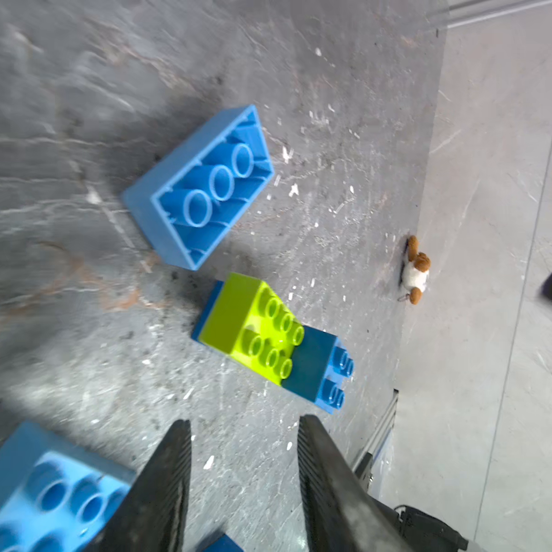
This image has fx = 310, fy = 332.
The span of the lime-green long plastic brick near 250,328 from edge to edge is 1.2 inches.
The physical width of the small blue brick near 321,359 comes out to 1.2 inches.
Measured in 3D, the distance from the lime-green long plastic brick near 250,328 to the small blue brick near 321,359 is 1.8 inches.
